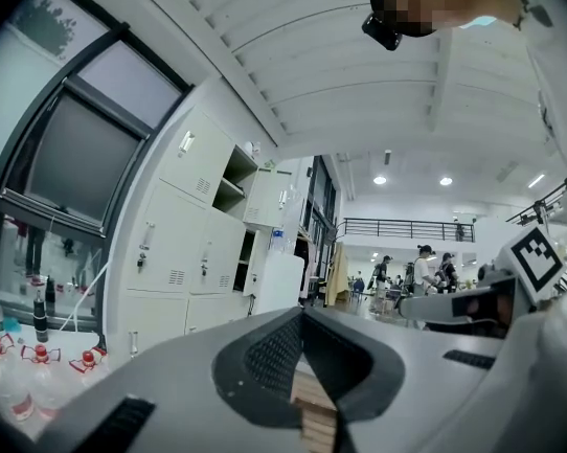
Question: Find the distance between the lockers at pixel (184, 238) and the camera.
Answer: 661 mm

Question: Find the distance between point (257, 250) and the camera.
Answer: 1048 mm

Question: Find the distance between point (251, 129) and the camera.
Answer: 1621 mm

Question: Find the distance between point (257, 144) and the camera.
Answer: 1164 mm

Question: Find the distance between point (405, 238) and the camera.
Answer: 5437 mm

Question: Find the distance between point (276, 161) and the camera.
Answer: 2088 mm

